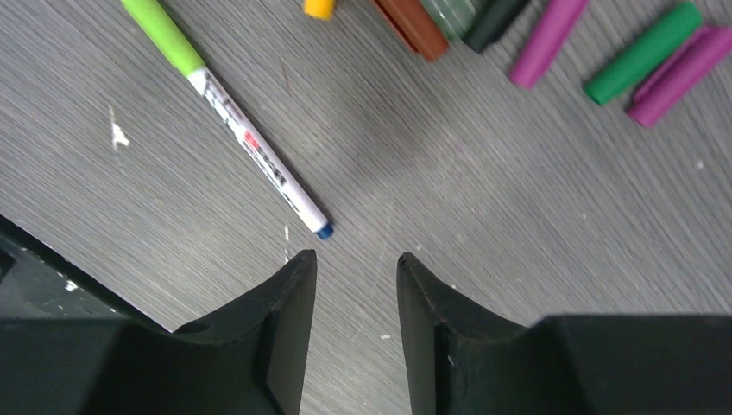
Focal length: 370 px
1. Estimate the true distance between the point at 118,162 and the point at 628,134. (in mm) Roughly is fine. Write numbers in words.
two hundred fifty-two millimetres
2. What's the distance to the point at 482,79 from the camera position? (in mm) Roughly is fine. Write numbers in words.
one hundred sixty-two millimetres
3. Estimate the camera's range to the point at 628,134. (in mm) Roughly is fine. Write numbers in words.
one hundred sixty-eight millimetres
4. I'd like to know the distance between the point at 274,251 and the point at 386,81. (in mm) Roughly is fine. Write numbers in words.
one hundred twelve millimetres
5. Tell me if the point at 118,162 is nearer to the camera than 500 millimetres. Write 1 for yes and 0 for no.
1
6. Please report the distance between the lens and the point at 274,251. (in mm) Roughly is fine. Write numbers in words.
two hundred fifteen millimetres
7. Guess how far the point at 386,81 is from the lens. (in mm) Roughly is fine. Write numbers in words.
one hundred sixty-six millimetres
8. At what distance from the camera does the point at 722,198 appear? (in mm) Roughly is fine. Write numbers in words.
one hundred seventy-nine millimetres
